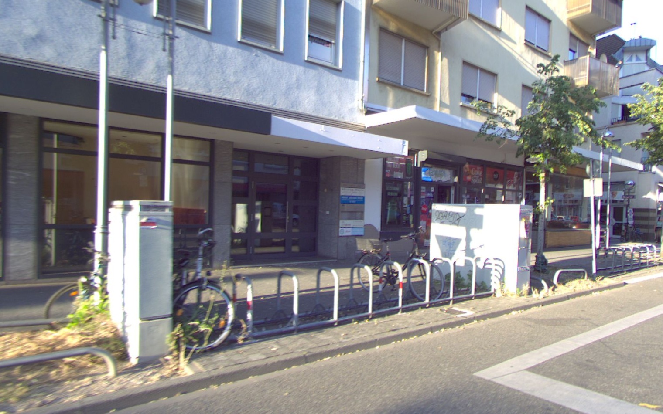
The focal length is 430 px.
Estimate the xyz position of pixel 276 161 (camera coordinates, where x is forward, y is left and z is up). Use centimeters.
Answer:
(1427, 178, 142)

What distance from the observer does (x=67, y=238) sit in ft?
25.8

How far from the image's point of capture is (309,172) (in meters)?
12.4

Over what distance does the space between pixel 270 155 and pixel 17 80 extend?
23.3 ft

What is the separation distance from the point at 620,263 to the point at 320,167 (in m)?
9.33

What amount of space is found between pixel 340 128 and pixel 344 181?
2281mm

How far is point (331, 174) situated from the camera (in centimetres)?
1188

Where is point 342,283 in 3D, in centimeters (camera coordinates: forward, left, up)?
(826, -21, -142)

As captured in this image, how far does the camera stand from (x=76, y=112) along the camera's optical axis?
7035mm

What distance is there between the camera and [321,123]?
924 centimetres

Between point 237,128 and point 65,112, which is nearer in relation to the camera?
point 65,112

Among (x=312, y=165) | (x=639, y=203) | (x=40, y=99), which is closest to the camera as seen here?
(x=40, y=99)

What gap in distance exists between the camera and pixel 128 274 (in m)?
8.33

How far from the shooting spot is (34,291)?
6.68m

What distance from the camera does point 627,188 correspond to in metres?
28.2

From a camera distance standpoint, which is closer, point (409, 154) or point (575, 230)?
point (409, 154)

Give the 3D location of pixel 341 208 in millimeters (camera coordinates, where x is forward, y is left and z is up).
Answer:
(11628, -287, -35)

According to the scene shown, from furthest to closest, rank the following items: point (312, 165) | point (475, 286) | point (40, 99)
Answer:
point (312, 165), point (475, 286), point (40, 99)

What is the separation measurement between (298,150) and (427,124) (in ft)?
12.4

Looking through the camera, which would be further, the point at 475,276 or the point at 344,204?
the point at 344,204

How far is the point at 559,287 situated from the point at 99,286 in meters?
8.10

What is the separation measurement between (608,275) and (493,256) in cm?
434

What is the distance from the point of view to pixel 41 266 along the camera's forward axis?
24.7 ft
